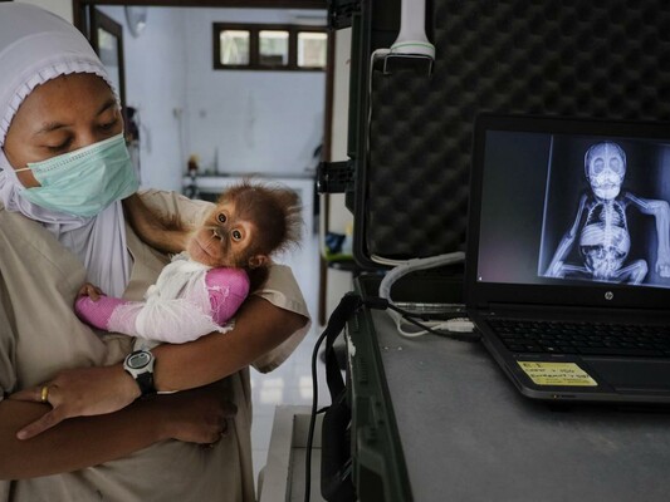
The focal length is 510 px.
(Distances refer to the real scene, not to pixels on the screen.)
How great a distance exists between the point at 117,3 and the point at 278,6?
853 mm

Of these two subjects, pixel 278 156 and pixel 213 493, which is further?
pixel 278 156

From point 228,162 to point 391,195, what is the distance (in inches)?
228

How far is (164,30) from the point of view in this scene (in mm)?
5079

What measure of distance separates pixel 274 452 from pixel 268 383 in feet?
6.34

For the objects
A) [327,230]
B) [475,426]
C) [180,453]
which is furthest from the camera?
[327,230]

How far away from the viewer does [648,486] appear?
1.33 feet

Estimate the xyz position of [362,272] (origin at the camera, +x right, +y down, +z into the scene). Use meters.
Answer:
(0.05, 0.04, 0.89)

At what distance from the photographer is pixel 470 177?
715 millimetres

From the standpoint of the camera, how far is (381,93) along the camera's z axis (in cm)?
83

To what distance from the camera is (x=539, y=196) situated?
0.72 meters

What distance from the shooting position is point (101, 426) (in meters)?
0.70

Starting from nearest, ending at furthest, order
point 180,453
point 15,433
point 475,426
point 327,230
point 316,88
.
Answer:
point 475,426 → point 15,433 → point 180,453 → point 327,230 → point 316,88

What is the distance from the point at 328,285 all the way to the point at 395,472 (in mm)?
2976

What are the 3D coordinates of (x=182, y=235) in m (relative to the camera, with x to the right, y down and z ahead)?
(-0.27, -0.03, 0.92)

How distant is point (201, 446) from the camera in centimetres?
83

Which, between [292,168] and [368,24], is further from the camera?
[292,168]

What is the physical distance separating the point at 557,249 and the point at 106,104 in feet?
2.31

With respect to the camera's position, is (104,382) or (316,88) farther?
(316,88)

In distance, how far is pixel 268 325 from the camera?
0.81m

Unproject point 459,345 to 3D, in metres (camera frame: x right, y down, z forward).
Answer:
(0.16, 0.12, 0.64)

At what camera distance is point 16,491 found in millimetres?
728

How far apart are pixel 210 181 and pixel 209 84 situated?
1.18 metres
